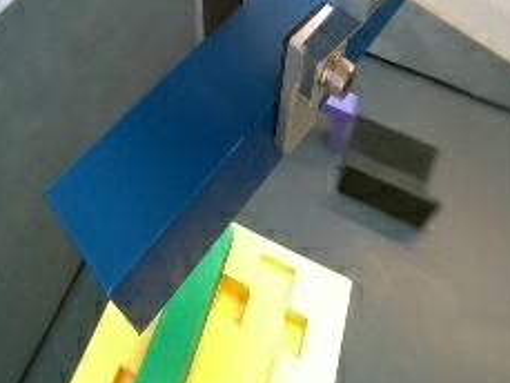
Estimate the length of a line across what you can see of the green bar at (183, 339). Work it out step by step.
True size ≈ 3.9 cm
Opposite edges: (156, 329), (198, 345)
Size in pixels = √((198 − 156)² + (345 − 329)²) = 45 px
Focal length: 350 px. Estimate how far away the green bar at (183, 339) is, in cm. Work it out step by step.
Distance = focal length × true size / size in pixels = 350 × 3.9 / 45 = 30.3 cm
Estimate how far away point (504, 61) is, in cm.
54.6
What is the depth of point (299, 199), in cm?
47.9
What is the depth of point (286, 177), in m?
0.495
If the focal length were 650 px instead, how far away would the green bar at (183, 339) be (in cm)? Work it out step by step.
Distance = focal length × true size / size in pixels = 650 × 3.9 / 45 = 56.3 cm
